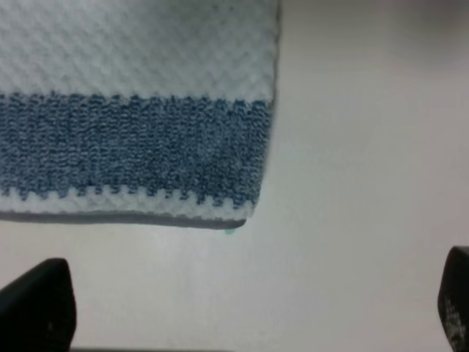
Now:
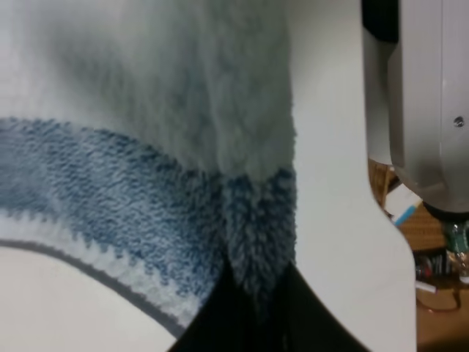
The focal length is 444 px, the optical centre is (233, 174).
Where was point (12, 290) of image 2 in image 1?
[157, 243]
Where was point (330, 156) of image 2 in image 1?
out of view
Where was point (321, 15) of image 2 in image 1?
out of view
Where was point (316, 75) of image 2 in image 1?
out of view
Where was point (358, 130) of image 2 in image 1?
out of view
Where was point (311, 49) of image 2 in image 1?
out of view
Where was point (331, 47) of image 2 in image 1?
out of view
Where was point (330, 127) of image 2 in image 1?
out of view
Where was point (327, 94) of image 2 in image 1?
out of view
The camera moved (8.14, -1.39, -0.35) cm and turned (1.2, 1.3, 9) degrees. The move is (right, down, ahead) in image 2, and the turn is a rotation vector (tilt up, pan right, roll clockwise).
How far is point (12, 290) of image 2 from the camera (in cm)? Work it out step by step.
Match in image 1: (157, 243)
Lens distortion: small
Without the rotation = (157, 243) rotated by (-1.2, -1.3, -9) degrees = (159, 265)
Shift in x = 159 - 12 = 147 px
Pixels from centre = 159 - 233 = -74 px
Depth = (focal length · move right - pixels from centre · move ahead) / shift = (444 · 8.14 - (-74) · (-0.35)) / 147 = (3614.16 - 25.9) / 147 = 3588.26 / 147 = 24.4 cm
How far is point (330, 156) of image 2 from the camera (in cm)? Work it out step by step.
Match in image 1: out of view, so can't triangulate
Estimated depth ≈ 23.7 cm
